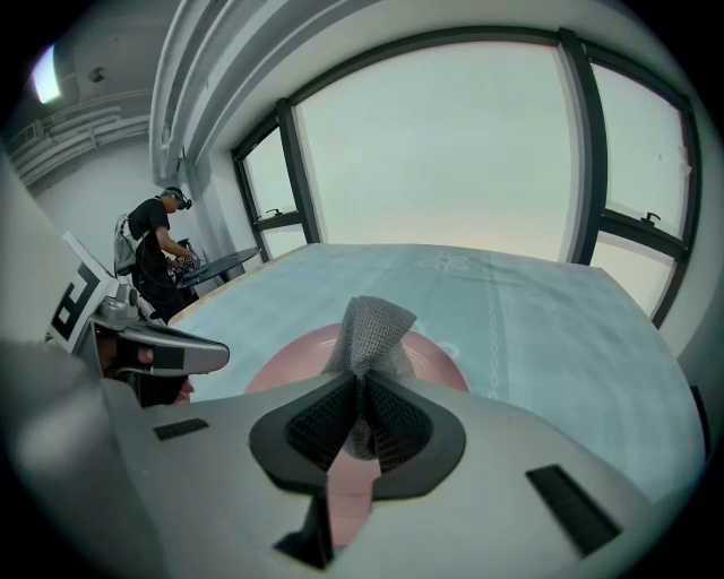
Tell me the distance from the viewpoint to the plate at (x=293, y=365). No need to be exact. Reply in plain English.
223 mm, roughly.
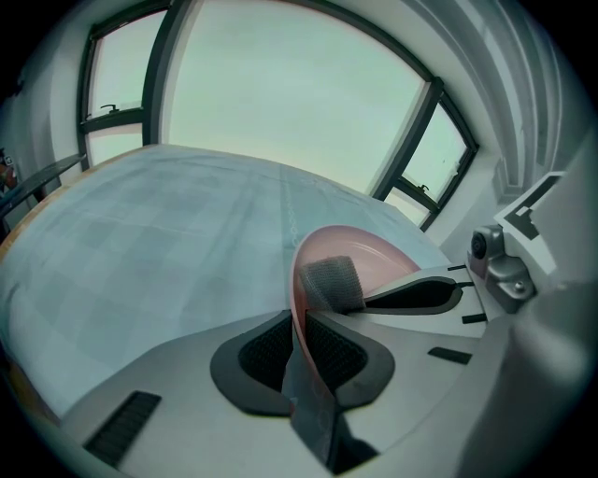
Tell me the distance from the viewpoint to the spot at (x=263, y=308). No need to be exact. Reply in plain English.
118 mm, roughly.
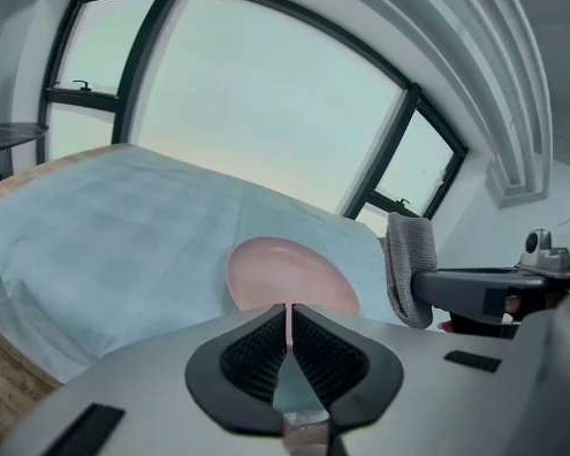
Tell me the distance from the viewpoint to the cloth at (x=410, y=266). No need to be exact. Reply in plain English.
127 mm, roughly.
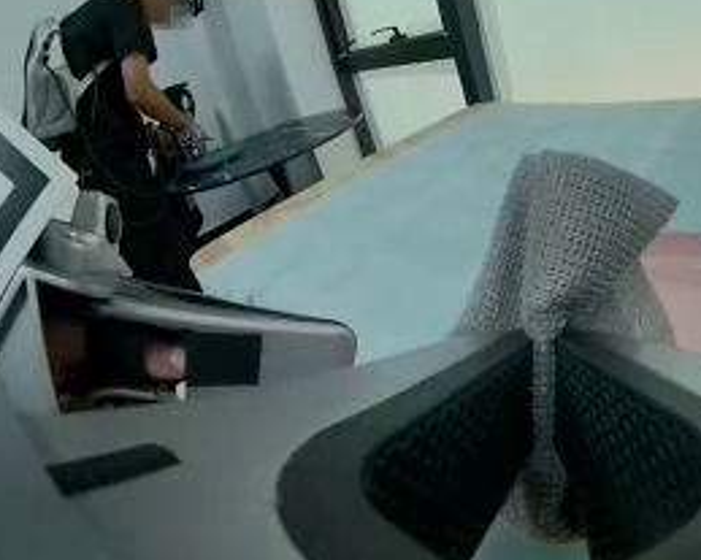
Tell me the distance from the viewpoint to the grey knitted cloth at (x=558, y=225). No need to be exact. Reply in plain English.
96 mm, roughly.
